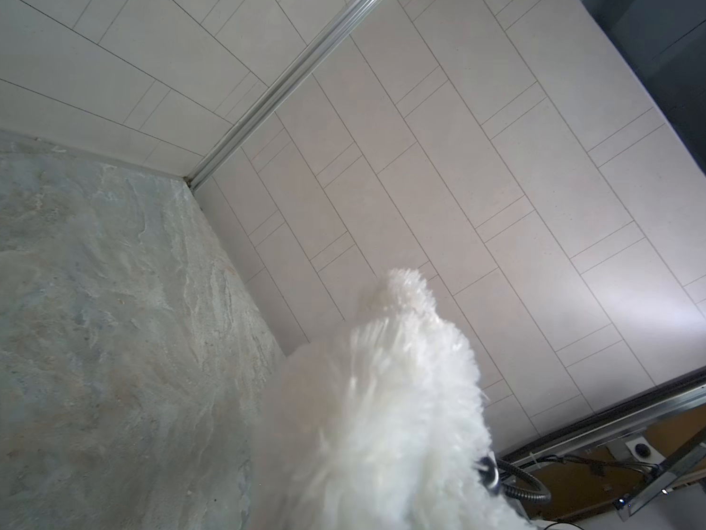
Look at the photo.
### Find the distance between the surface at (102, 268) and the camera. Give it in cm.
52.1

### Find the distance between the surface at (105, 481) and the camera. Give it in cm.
36.5

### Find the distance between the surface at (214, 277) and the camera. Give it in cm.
75.2

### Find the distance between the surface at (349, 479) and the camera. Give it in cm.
7.5

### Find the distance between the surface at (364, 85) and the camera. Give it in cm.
79.1

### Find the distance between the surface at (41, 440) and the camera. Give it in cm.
33.9

